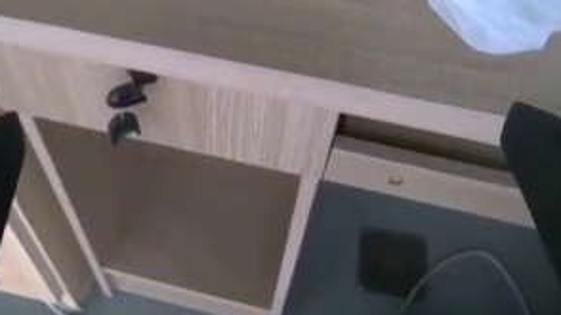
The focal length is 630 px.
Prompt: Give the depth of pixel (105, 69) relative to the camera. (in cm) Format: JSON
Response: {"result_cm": 43.9}

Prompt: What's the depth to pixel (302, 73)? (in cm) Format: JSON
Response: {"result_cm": 39.1}

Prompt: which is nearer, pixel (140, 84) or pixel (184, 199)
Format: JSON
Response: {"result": "pixel (140, 84)"}

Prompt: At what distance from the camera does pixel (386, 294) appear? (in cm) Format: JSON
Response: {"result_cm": 105.8}

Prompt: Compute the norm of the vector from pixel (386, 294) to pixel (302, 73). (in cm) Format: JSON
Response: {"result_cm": 73.9}

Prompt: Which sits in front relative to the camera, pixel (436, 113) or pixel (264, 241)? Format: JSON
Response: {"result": "pixel (436, 113)"}

